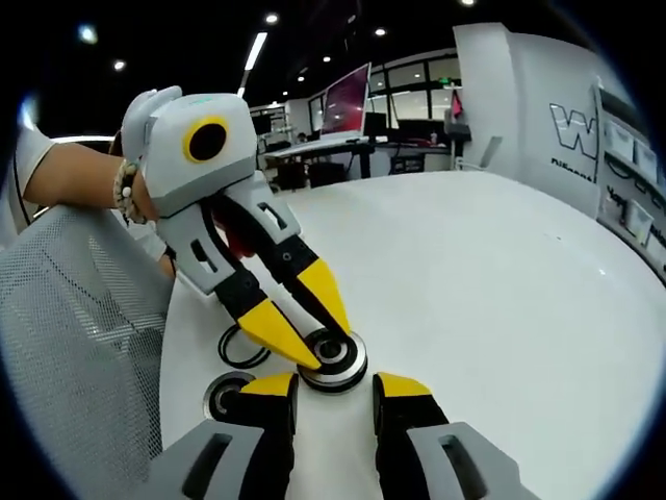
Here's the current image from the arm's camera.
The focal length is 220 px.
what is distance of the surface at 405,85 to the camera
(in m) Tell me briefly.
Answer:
The surface at 405,85 is at a depth of 2.556 metres.
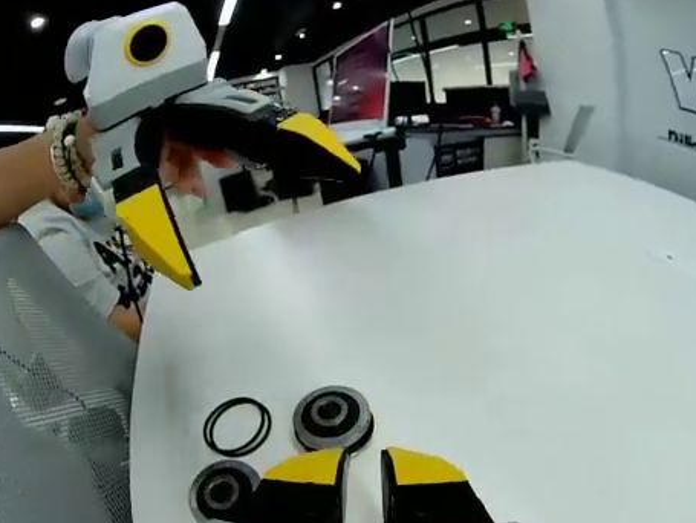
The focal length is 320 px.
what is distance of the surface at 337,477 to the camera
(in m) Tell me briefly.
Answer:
The surface at 337,477 is at a depth of 0.077 metres.
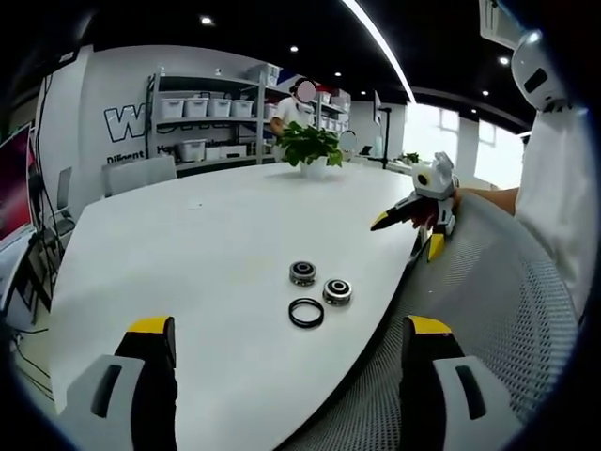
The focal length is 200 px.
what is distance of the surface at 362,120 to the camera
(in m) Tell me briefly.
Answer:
The surface at 362,120 is at a depth of 5.037 metres.
